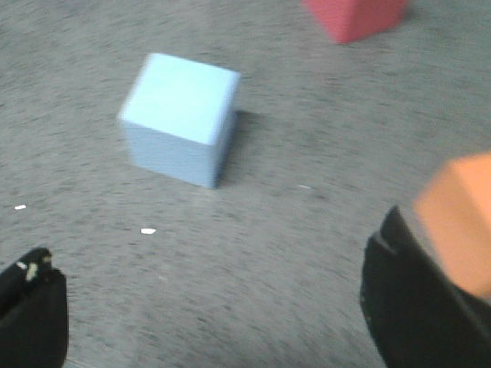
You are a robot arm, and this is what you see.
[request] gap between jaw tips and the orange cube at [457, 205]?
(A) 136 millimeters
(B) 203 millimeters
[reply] B
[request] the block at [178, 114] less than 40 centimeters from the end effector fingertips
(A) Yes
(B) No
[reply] A
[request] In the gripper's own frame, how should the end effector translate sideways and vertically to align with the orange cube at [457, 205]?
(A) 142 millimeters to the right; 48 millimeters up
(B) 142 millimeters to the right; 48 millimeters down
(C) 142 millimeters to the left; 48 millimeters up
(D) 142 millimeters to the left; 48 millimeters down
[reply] B
